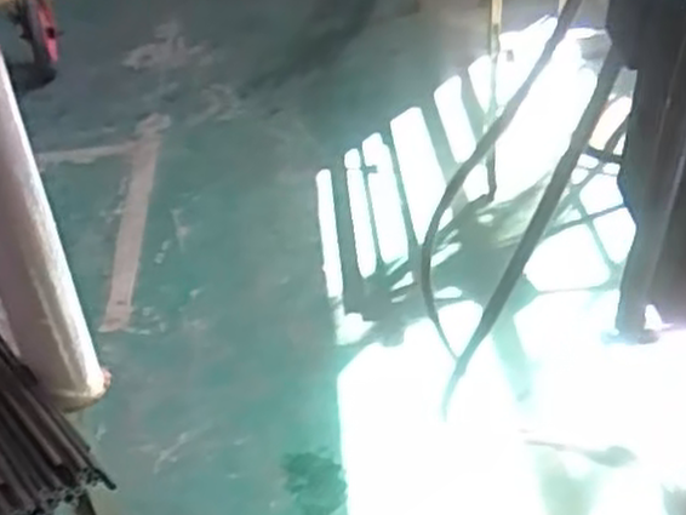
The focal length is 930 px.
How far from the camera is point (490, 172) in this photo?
259.3cm

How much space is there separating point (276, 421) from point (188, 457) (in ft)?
0.68

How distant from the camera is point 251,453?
1.94 metres

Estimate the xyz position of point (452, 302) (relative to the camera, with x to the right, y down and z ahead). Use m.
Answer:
(0.279, 0.114, 2.349)

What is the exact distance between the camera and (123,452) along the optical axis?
1.93m

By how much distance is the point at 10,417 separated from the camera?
3.962ft

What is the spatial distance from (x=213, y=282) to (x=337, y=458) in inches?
25.81

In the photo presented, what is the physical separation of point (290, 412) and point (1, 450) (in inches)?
37.08

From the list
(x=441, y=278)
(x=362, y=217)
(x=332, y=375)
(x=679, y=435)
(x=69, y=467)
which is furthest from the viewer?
(x=362, y=217)

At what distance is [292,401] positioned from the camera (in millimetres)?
2084

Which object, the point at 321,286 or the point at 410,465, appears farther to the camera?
the point at 321,286

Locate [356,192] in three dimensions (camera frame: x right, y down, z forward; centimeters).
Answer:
(4.3, -18.6, 268.9)

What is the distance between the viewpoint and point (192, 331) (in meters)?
2.28

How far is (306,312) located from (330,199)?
454 mm

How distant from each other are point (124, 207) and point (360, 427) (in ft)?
3.36

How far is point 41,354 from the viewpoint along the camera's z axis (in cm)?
125.0

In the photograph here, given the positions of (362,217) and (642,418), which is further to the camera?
(362,217)

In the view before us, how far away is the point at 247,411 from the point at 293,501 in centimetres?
29.4

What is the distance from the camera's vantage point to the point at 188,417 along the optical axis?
204.1cm

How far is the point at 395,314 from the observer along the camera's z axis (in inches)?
88.39

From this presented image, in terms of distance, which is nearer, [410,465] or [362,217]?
[410,465]

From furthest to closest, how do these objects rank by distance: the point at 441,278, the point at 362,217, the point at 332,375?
the point at 362,217 > the point at 441,278 > the point at 332,375

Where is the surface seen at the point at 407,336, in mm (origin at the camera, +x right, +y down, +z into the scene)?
(156, 189, 2218)
